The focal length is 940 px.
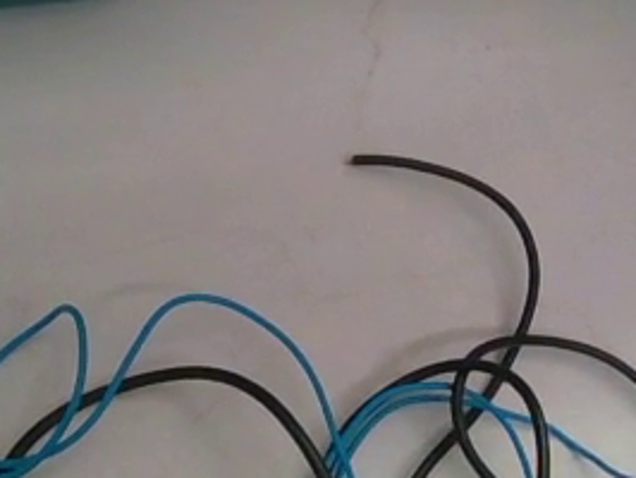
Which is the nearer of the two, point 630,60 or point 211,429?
point 211,429

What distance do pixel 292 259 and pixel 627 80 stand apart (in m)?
0.157

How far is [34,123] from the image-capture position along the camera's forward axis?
0.253 meters

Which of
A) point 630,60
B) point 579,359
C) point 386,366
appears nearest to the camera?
point 386,366

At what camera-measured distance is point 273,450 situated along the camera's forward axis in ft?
0.780

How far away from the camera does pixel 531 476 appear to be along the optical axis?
0.252 meters

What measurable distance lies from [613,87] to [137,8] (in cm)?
17.0

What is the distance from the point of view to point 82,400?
22.6cm

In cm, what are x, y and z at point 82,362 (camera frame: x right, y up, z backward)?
(-5.5, -2.9, -22.6)

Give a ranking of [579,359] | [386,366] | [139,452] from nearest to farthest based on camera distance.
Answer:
[139,452]
[386,366]
[579,359]

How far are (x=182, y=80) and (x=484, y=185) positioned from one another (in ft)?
0.316

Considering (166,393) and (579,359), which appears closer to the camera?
(166,393)

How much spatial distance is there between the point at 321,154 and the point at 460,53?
0.070 metres

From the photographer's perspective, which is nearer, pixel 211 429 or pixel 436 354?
pixel 211 429

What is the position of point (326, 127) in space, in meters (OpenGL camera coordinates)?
(0.003, 0.033, -0.285)

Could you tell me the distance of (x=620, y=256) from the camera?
0.303m

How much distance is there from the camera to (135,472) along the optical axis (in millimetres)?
225

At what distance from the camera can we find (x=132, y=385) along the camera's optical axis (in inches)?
9.10

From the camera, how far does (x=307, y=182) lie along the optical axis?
27.4 cm

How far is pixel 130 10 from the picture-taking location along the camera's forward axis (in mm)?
278

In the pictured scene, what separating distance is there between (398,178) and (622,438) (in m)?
0.103

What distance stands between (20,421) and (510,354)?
134 millimetres

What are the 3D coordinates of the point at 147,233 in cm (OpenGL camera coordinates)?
(-4.5, 0.2, -25.1)
